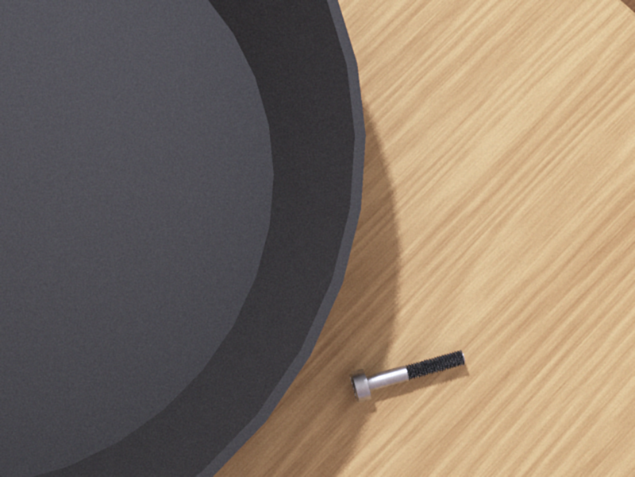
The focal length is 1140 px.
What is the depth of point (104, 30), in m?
0.362
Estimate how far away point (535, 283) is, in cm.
34.9
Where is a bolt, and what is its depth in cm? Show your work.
Location: (402, 374)
Opposite edges: (353, 387), (464, 356)
Size in pixels = sqrt((464 - 353)^2 + (387 - 356)^2) = 115 px
Physical size ≈ 3.4 cm
Depth = focal length * physical size / size in pixels = 1140 * 3.4 / 115 = 33.7 cm
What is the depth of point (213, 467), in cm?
29.5
